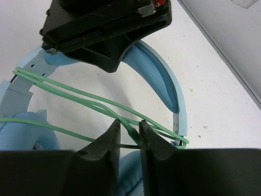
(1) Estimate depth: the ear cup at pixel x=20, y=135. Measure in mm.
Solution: ~127 mm
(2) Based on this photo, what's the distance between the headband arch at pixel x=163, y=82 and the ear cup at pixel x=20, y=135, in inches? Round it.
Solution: ~5 in
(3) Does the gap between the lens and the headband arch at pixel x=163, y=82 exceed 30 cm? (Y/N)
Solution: N
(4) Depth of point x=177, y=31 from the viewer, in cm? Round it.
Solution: ~45 cm
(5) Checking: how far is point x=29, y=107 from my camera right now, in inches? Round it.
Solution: ~10 in
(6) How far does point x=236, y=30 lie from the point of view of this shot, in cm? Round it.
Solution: ~46 cm
